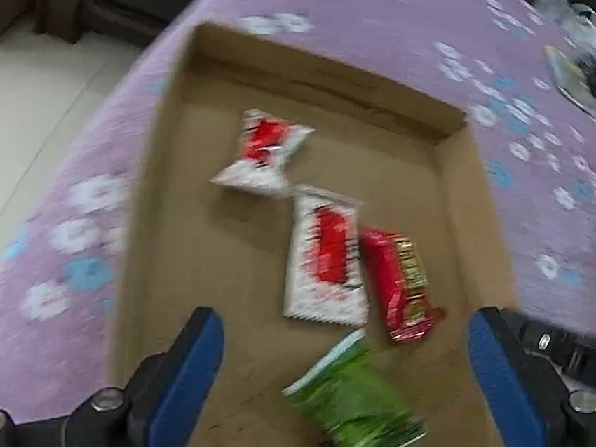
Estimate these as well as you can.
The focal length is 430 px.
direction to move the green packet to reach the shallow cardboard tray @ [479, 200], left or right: right
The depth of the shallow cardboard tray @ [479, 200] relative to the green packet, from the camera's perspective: farther.
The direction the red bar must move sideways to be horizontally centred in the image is left.
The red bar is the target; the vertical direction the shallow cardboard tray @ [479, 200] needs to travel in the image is down.
